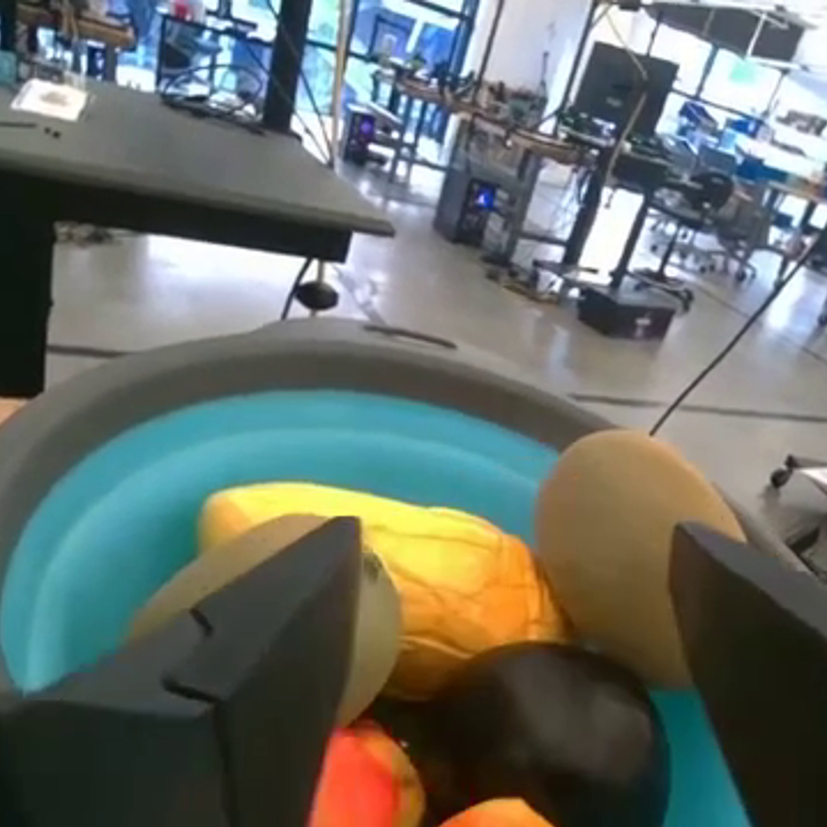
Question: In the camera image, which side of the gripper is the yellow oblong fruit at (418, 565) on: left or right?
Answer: left

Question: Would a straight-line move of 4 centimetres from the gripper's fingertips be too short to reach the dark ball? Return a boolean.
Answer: true

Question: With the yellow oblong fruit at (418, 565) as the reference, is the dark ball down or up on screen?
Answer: down

